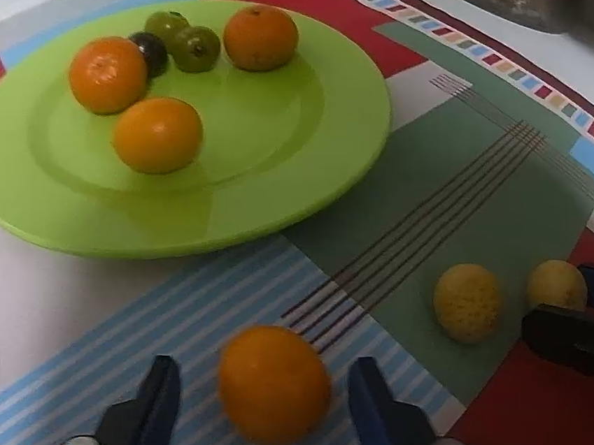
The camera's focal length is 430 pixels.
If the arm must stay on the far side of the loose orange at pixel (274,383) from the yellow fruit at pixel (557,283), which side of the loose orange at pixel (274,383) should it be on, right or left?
Left.
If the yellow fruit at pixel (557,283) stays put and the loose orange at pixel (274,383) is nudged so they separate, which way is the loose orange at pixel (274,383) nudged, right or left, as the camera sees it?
Left.
